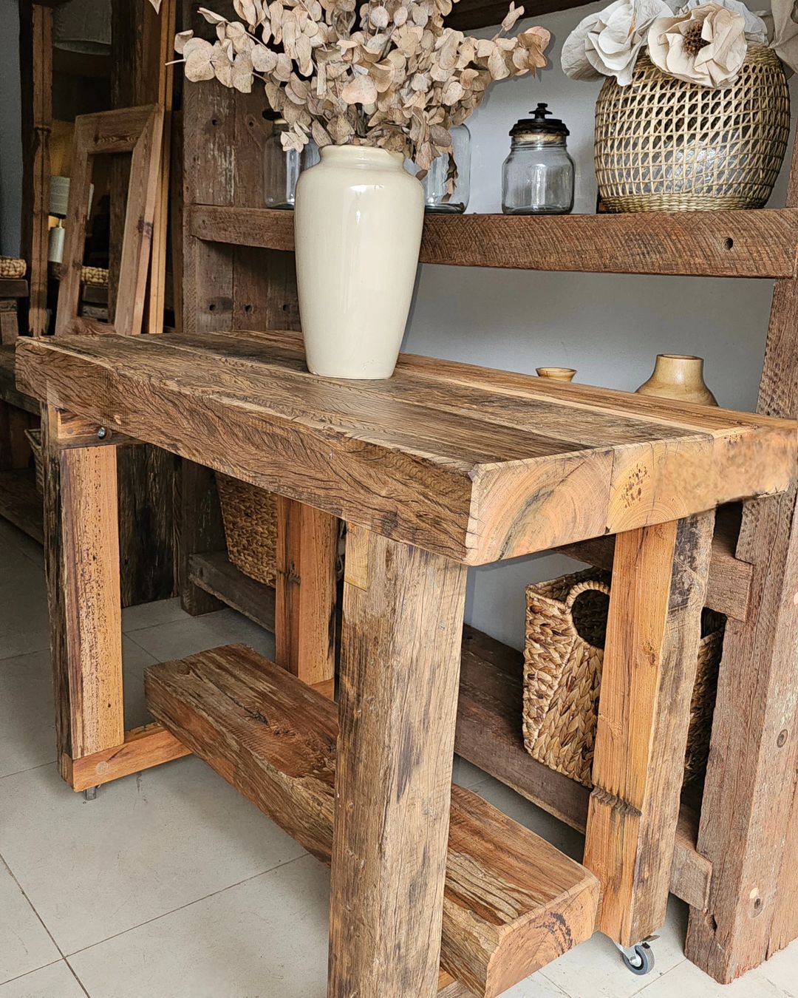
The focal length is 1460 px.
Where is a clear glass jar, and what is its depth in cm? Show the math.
Pixel: (538, 168)
Opposite edges: (536, 214), (541, 104)
Span in the image = √((541 − 536)² + (214 − 104)²) = 110 px
Physical span ≈ 19.2 cm
Distance = focal length × physical span ÷ span in the image = 1460 × 19.2 ÷ 110 = 254.8 cm
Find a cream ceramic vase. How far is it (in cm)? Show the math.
Pixel: (356, 259)
Opposite edges: (350, 377), (360, 146)
Span in the image = √((360 − 350)² + (377 − 146)²) = 231 px
Physical span ≈ 36.4 cm
Distance = focal length × physical span ÷ span in the image = 1460 × 36.4 ÷ 231 = 230.1 cm
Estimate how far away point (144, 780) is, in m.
2.845
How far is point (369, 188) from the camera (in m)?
2.233
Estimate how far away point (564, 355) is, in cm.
297.1
